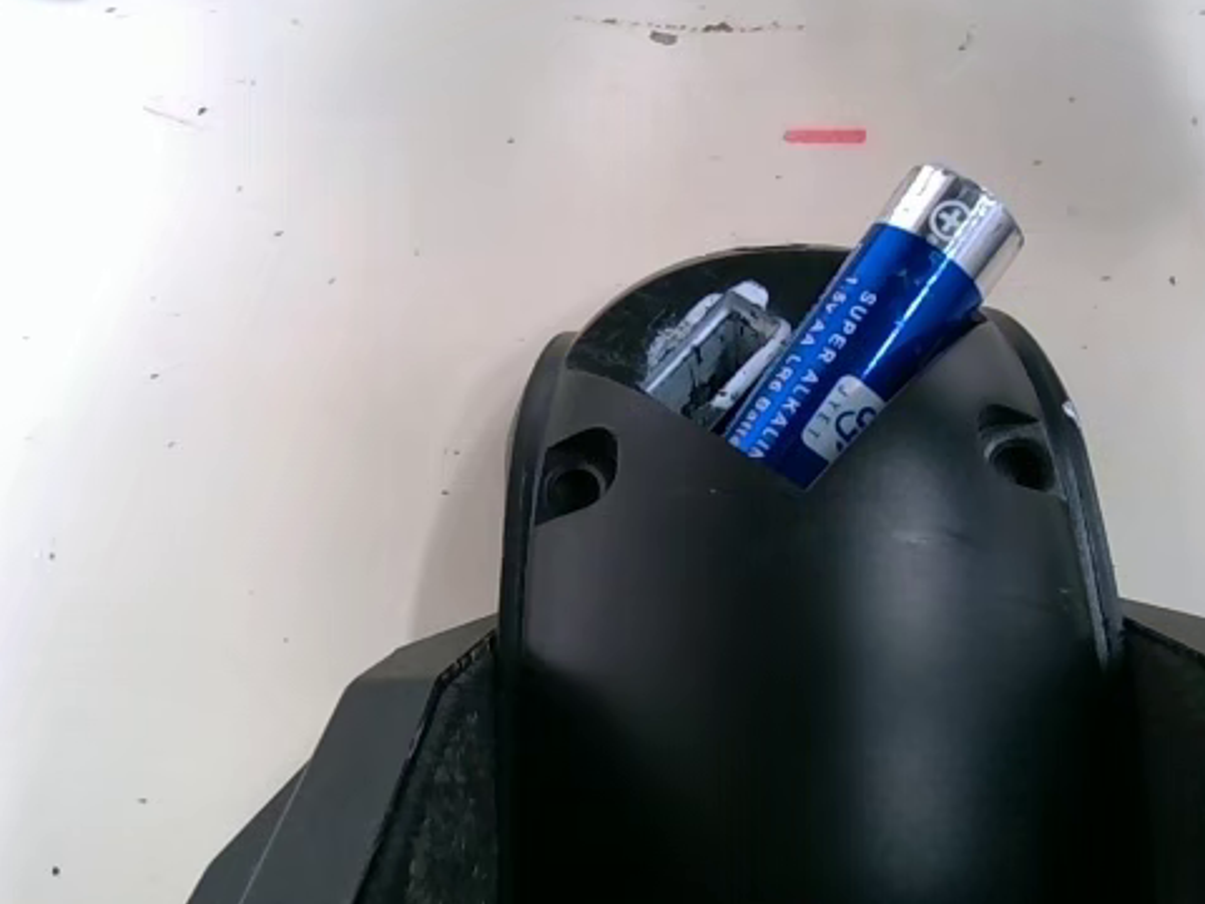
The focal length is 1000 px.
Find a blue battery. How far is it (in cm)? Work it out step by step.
Location: (910, 292)
Endpoints: (823, 292), (925, 366)
Size in pixels = √((925 − 823)² + (366 − 292)²) = 126 px
True size ≈ 1.2 cm
Distance from the camera = focal length × true size / size in pixels = 1000 × 1.2 / 126 = 9.5 cm
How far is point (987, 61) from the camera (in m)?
0.14
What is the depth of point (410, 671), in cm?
7.9
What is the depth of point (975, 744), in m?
0.08
